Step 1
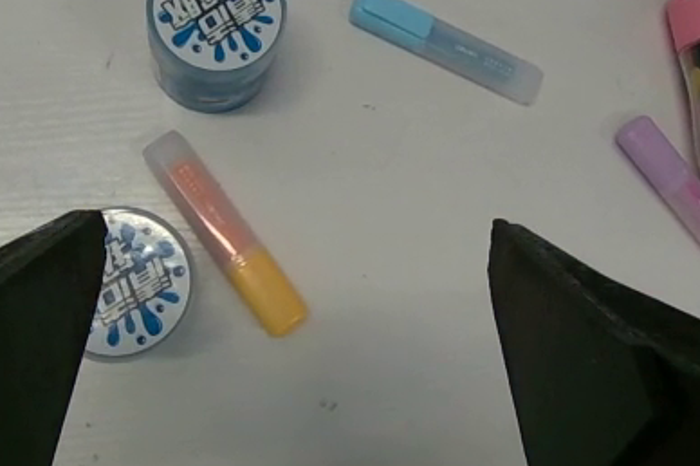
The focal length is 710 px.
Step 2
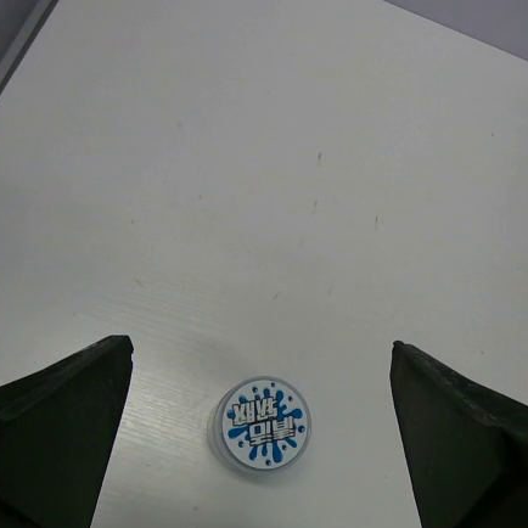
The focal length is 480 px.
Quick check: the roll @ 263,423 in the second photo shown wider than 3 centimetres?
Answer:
yes
